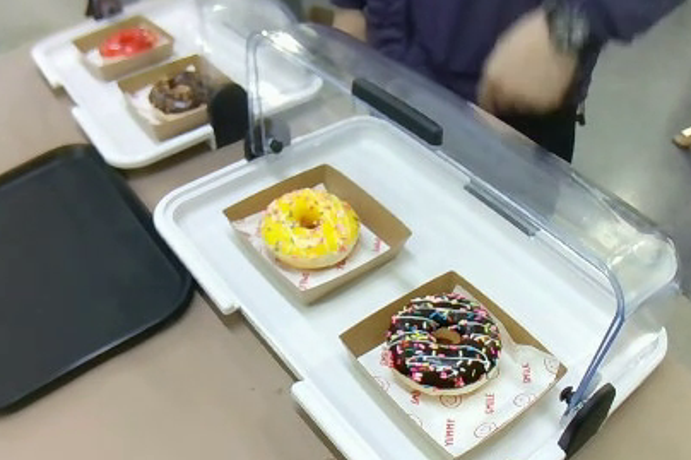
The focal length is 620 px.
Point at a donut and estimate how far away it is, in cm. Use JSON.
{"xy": [308, 228], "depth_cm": 60.5}
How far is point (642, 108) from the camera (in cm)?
250.4
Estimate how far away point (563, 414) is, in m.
0.431
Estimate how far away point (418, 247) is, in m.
0.617
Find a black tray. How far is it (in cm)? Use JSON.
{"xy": [47, 267], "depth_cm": 58.5}
